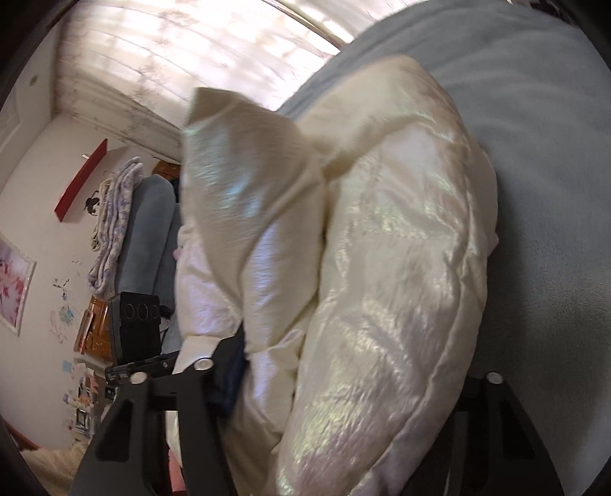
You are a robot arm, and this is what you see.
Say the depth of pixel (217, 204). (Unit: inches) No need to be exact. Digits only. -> 3
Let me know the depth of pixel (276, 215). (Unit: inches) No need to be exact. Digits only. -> 3
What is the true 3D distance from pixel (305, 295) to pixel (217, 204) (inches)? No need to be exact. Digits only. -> 2
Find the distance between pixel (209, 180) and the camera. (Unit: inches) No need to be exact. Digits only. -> 3
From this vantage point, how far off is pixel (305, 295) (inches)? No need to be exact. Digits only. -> 3
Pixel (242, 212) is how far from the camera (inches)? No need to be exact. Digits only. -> 3
